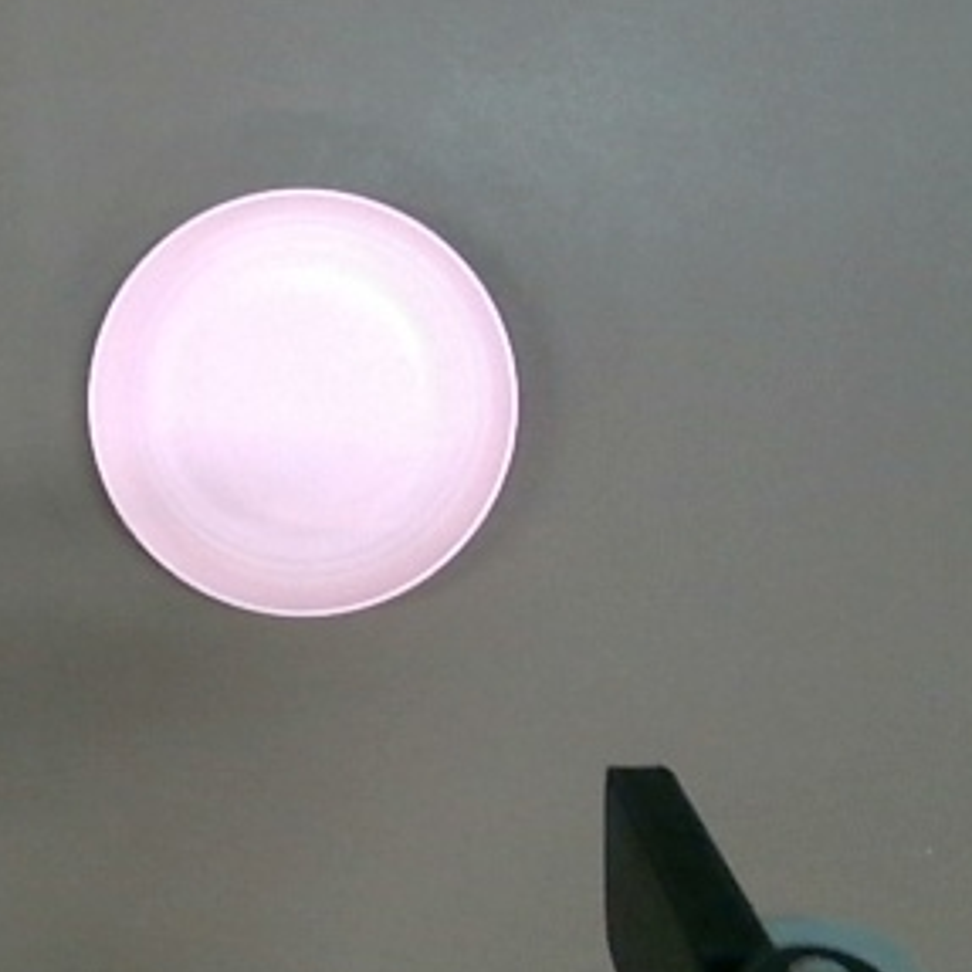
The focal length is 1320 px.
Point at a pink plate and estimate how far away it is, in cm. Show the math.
Position in the image: (306, 401)
Opposite edges: (151, 251), (455, 555)
Span in pixels = √((455 − 151)² + (555 − 251)²) = 430 px
Real span ≈ 19.8 cm
Depth = focal length × real span / span in pixels = 1320 × 19.8 / 430 = 60.8 cm
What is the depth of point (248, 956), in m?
0.64
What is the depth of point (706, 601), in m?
0.62
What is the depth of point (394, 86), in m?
0.62
